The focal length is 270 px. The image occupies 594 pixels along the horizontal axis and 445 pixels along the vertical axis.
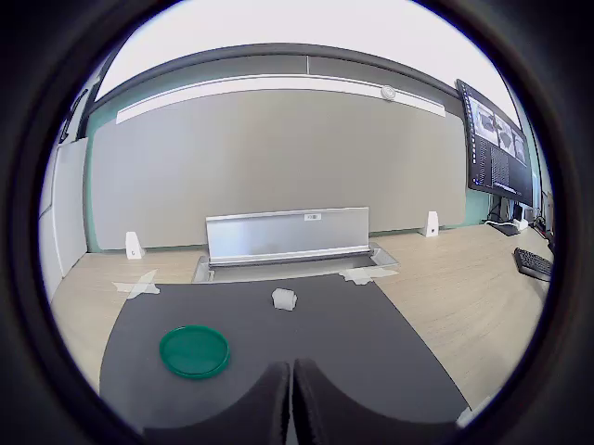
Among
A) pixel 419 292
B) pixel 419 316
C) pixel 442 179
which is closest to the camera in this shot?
pixel 419 316

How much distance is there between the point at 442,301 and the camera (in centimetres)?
30.4

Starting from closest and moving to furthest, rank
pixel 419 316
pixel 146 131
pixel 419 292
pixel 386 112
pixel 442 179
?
pixel 419 316, pixel 419 292, pixel 146 131, pixel 386 112, pixel 442 179

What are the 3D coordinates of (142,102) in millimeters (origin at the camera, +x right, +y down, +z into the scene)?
(-331, -270, 359)

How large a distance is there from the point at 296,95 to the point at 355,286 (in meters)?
0.35

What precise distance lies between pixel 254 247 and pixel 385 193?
28.3cm

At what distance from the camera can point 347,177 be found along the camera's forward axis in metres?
0.49

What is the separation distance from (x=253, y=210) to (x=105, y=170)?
1.259 ft

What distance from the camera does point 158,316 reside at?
0.28 metres

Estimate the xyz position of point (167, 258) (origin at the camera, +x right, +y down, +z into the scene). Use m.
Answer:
(-0.263, 0.057, 0.458)

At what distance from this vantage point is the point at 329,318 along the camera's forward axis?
0.30m

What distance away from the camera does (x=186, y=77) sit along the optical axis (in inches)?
15.00

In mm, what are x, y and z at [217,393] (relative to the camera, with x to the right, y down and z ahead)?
(-74, 149, 173)

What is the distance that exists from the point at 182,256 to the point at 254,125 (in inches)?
11.23

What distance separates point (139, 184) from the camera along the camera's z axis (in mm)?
419

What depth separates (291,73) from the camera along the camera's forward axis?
1.372 feet

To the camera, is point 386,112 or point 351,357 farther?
point 386,112

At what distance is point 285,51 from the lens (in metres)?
0.39

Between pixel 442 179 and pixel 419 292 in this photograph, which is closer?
pixel 419 292

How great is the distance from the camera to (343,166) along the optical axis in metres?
0.48

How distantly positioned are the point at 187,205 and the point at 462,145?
67.1 centimetres

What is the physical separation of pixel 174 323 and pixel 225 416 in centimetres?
28.5

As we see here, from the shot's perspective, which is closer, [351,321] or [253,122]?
[351,321]
